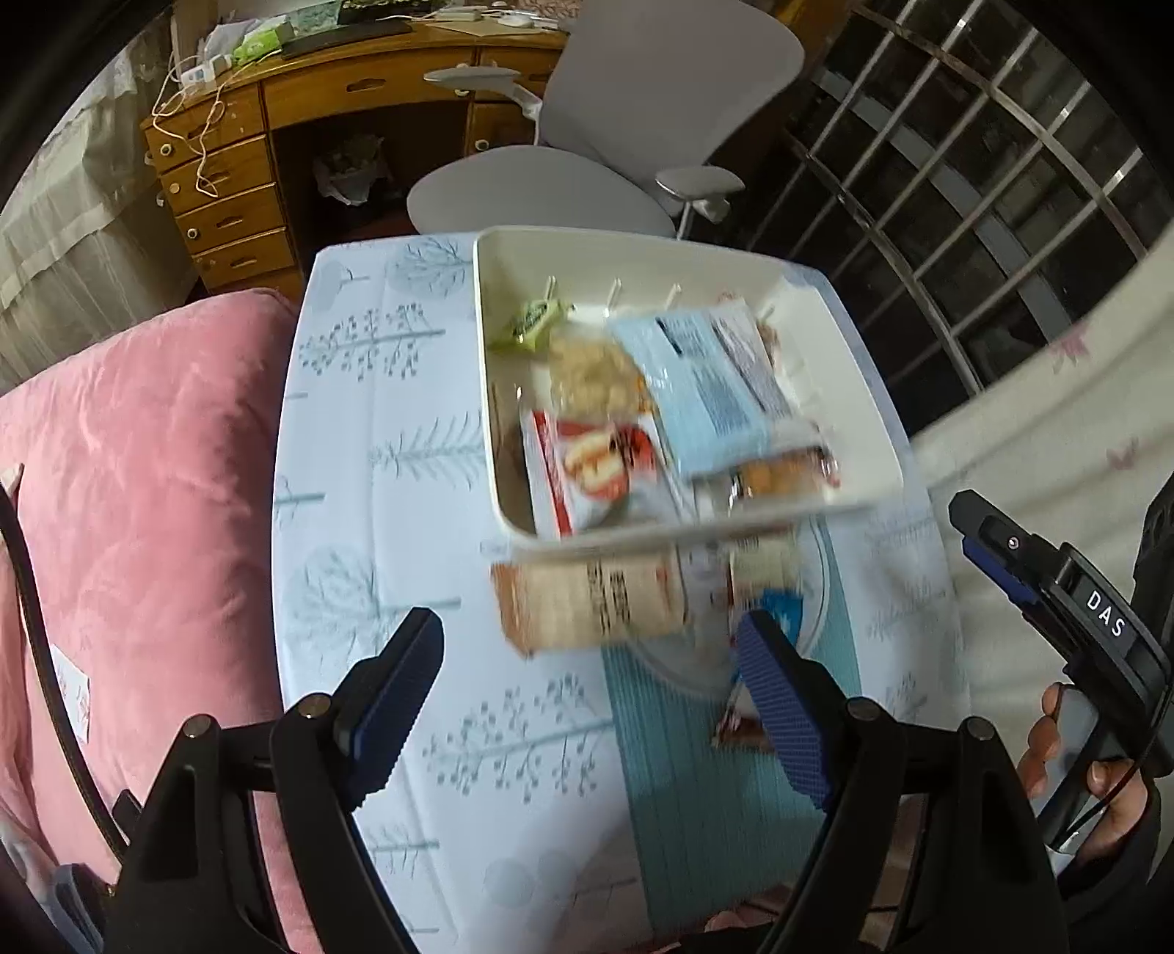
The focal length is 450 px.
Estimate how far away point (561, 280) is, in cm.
35.7
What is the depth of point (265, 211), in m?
0.778
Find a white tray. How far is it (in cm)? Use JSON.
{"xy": [515, 260], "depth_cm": 32.6}
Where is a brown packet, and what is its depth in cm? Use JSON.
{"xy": [580, 604], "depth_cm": 29.0}
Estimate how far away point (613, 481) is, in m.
0.260
